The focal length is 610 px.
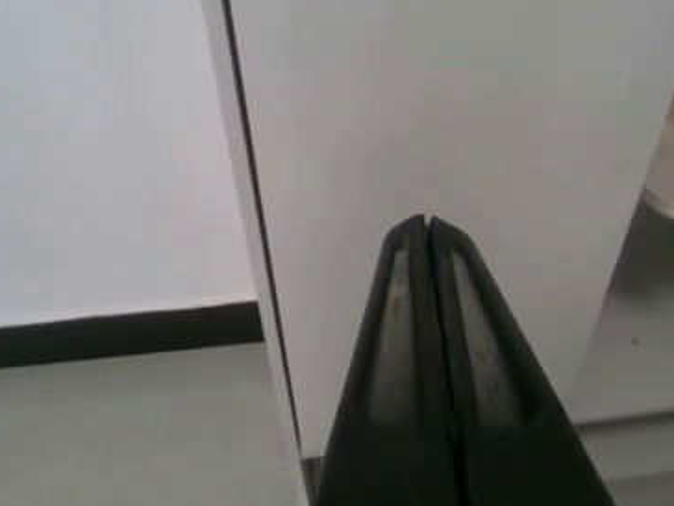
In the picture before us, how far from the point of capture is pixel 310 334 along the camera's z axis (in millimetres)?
425

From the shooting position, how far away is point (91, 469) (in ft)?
2.415

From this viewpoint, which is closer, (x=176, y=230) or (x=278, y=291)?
(x=278, y=291)

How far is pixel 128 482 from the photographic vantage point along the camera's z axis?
2.367 feet

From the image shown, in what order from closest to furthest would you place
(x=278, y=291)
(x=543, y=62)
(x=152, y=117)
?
(x=543, y=62) → (x=278, y=291) → (x=152, y=117)

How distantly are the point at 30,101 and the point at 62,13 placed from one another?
0.325 ft

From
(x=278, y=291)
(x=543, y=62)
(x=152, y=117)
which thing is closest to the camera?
(x=543, y=62)

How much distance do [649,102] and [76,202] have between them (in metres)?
0.595

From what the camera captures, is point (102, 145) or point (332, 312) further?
point (102, 145)

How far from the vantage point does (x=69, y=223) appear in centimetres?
71.8

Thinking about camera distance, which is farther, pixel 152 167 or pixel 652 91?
pixel 152 167

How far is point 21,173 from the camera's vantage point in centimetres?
67.4

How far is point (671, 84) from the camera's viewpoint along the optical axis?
33.2 centimetres

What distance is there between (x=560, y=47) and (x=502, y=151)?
65 millimetres

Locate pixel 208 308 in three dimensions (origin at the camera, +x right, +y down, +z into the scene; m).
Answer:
(-0.167, 0.073, 0.810)

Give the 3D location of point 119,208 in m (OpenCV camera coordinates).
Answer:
(-0.246, -0.051, 0.711)

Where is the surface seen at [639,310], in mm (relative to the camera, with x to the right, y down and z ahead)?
(351, 66, 673)

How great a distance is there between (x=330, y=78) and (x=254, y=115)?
43 mm

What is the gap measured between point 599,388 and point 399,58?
452 mm

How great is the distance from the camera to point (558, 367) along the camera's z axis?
49.4 centimetres

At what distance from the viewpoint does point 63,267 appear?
0.756 metres

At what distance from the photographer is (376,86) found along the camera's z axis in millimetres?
315

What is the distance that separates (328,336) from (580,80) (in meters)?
0.232
